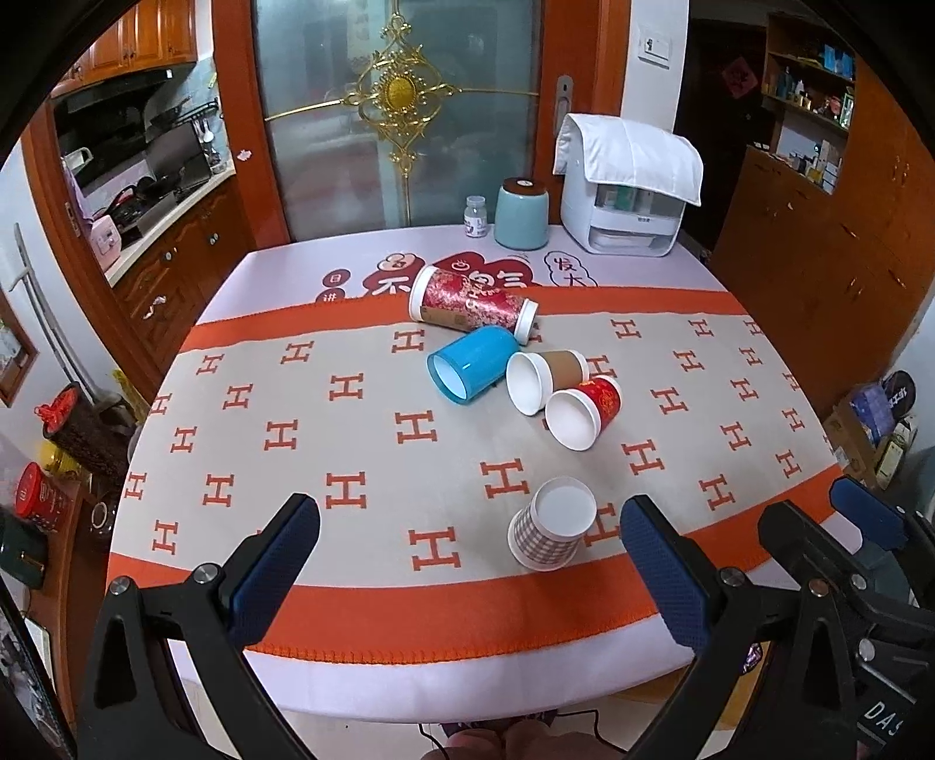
| Euclidean the white appliance at (631, 175)–the blue cup at (468, 365) | 51cm |
| the white appliance at (631, 175) observed depth | 54cm |
| approx. length of the blue cup at (468, 365) | 12cm |
| depth of the blue cup at (468, 365) | 42cm |
| required jaw opening for the blue cup at (468, 365) | 7cm |
